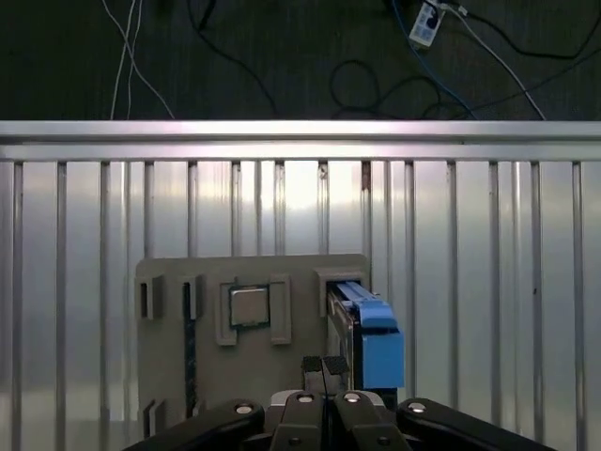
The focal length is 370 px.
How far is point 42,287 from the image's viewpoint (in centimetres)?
33.7

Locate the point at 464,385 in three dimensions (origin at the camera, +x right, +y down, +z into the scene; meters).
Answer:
(0.154, 0.145, 0.343)

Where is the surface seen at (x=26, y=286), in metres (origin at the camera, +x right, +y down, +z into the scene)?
(-0.248, 0.051, 0.336)

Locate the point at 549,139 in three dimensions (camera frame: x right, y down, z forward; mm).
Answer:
(237, -85, 348)

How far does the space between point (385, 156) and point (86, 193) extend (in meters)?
0.277

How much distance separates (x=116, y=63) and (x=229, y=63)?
363mm

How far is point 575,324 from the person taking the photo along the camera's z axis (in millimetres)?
349

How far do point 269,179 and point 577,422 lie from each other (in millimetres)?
367

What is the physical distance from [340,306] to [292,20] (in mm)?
1193

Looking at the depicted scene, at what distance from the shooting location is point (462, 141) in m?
0.351

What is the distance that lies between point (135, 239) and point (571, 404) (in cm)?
43.2

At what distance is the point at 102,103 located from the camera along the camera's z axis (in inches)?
46.54

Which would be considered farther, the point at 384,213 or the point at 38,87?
the point at 38,87

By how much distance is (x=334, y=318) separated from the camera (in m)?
0.247

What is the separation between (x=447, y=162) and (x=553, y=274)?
14.6cm

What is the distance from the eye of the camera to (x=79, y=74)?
1.185 m

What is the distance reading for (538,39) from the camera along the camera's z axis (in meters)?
1.211

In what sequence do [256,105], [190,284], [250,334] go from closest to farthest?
[190,284] < [250,334] < [256,105]

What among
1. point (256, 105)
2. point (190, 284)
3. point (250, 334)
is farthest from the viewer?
point (256, 105)

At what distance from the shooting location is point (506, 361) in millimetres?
344

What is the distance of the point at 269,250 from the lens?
342 millimetres

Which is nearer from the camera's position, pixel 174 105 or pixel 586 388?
pixel 586 388
